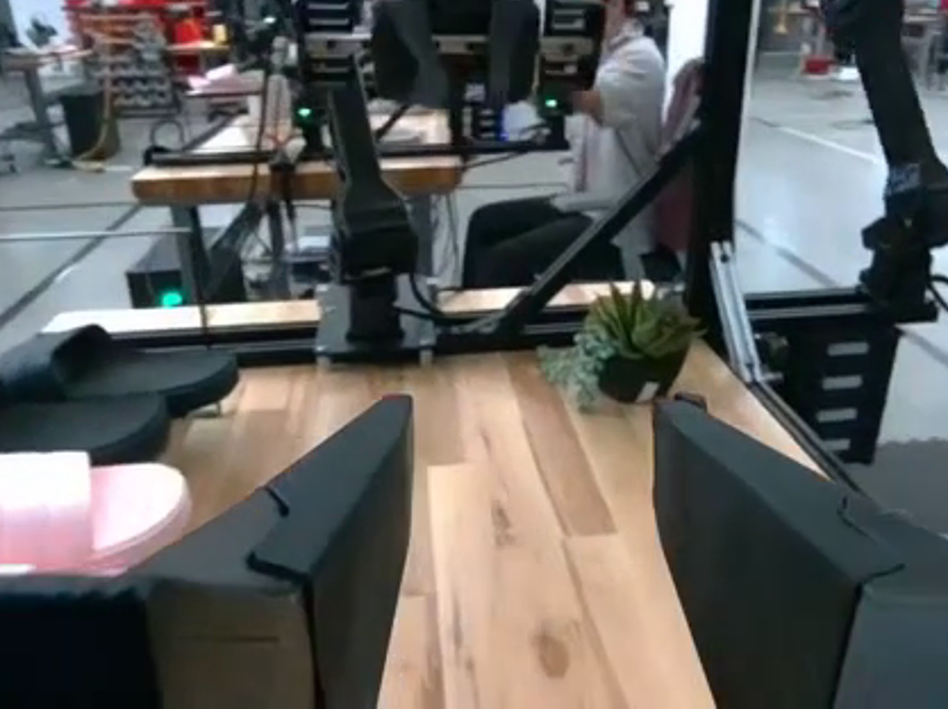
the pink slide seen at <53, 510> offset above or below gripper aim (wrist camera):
Down by 20 centimetres.
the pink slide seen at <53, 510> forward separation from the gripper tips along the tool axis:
26 centimetres.
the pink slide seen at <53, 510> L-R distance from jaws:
Left by 26 centimetres.
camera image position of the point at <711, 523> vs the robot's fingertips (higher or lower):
Lower.
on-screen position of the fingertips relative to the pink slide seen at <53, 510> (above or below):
Above.
